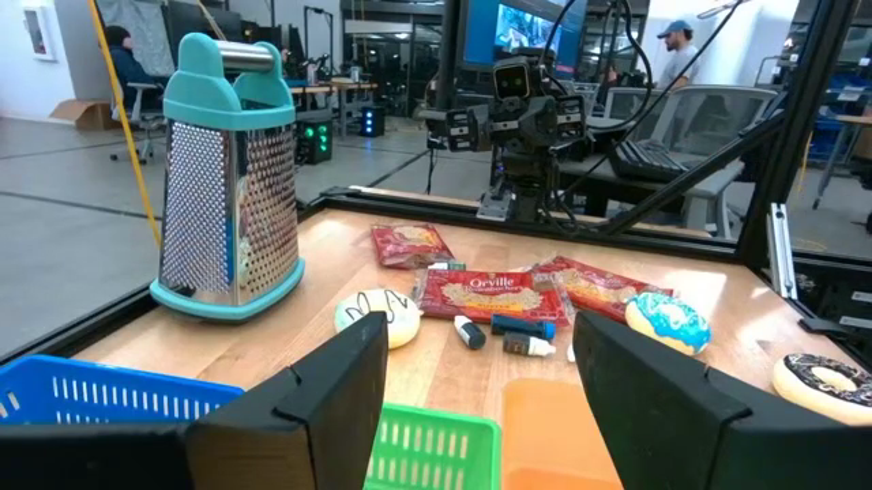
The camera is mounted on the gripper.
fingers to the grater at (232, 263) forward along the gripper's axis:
0.283 meters
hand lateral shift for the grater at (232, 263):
0.204 meters to the left
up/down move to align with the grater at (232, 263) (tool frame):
0.096 meters down
